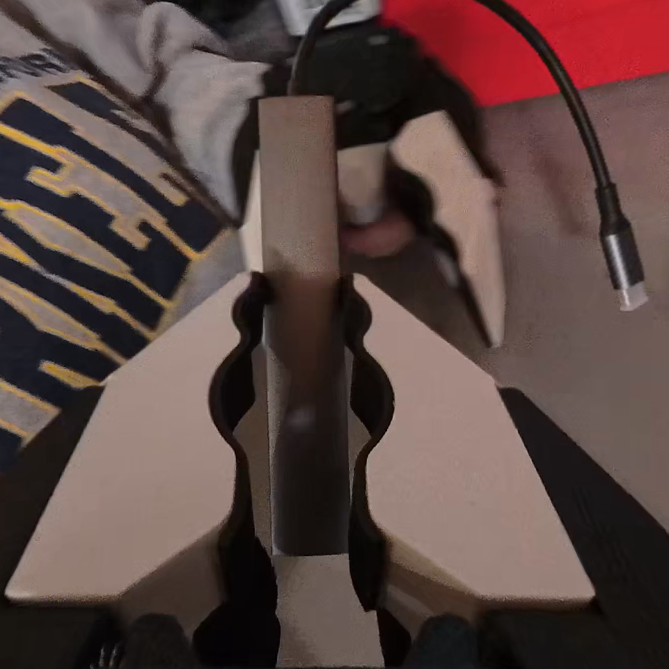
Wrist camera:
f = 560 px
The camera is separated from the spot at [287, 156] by 5.6 inches.
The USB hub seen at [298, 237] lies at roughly 5.7 inches from the camera.
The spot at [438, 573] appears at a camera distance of 2.6 inches.
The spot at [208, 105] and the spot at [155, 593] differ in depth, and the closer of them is the spot at [155, 593].
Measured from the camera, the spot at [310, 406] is 5.7 inches away.
